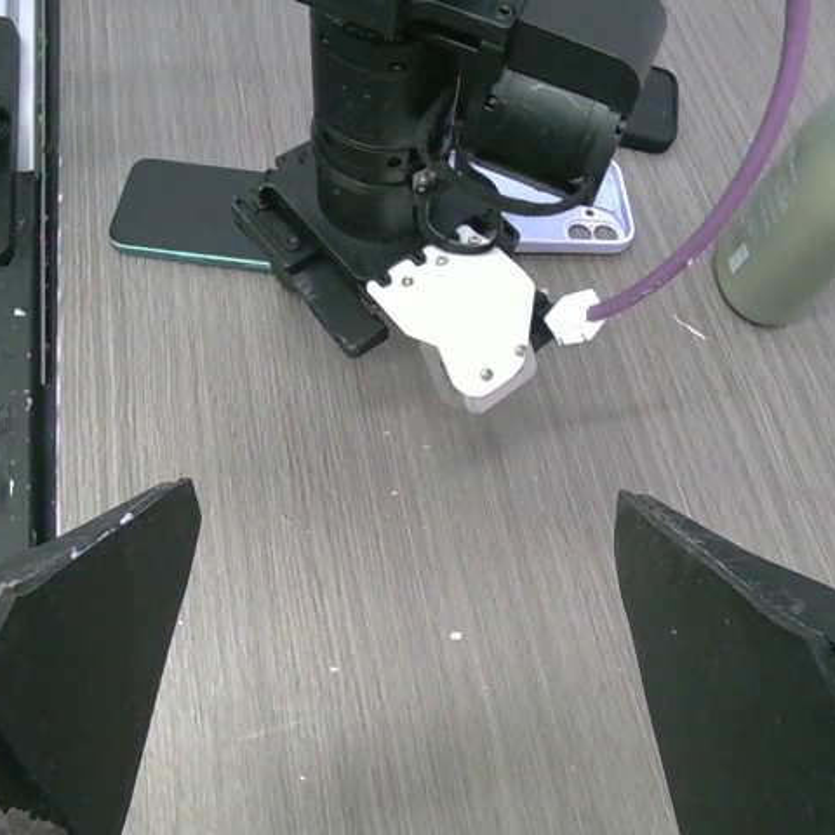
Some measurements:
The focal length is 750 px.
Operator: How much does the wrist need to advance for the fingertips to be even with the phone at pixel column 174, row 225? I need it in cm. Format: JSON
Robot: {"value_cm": 29.7}
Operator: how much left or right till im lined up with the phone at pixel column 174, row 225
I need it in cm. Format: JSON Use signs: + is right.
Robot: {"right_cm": -14.4}
